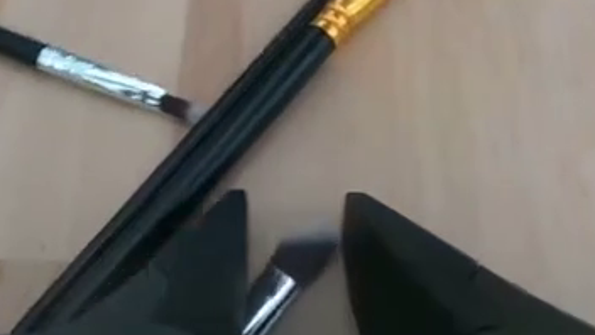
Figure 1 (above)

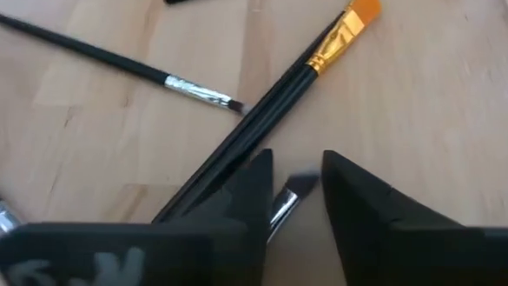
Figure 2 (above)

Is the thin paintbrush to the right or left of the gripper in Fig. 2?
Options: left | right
left
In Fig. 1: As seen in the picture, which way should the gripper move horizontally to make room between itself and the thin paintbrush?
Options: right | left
right
